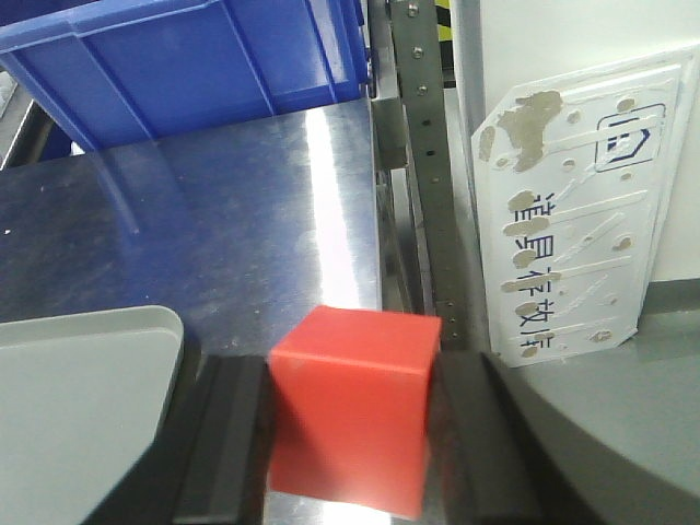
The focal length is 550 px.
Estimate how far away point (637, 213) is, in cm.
89.7
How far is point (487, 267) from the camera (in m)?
0.95
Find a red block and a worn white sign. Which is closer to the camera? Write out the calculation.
Red block: pixel (350, 410), depth ≈ 11.0 cm
Worn white sign: pixel (580, 209), depth ≈ 87.8 cm
Depths: 11.0 < 87.8
Closer to the camera: red block
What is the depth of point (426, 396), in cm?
10.7
